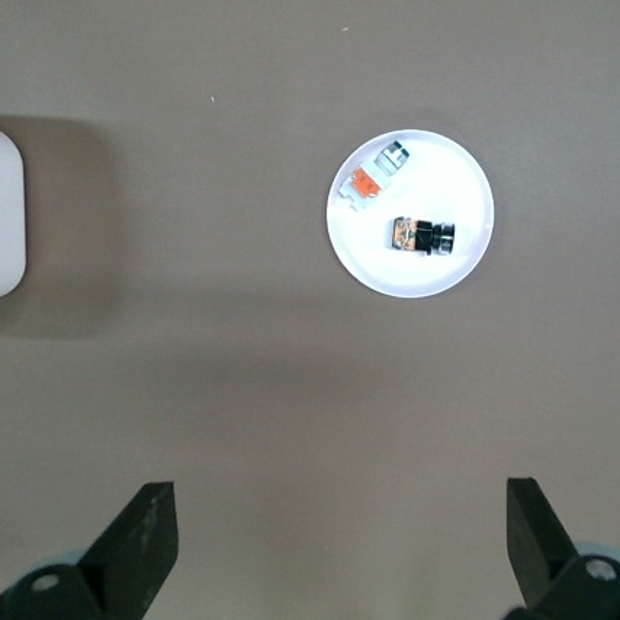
Q1. Can you estimate how wide the white plate actually is?
A1. ~7.2 inches

